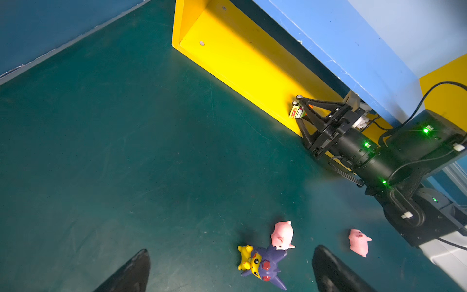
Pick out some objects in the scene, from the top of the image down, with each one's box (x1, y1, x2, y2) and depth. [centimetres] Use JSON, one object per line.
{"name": "yellow and blue shelf", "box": [172, 0, 422, 135], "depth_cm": 31.9}
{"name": "pink pig toy", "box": [271, 221, 295, 250], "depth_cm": 25.9}
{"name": "pink pig toy", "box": [348, 229, 372, 257], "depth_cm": 32.9}
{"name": "purple and yellow figurine", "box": [241, 245, 287, 290], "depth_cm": 20.7}

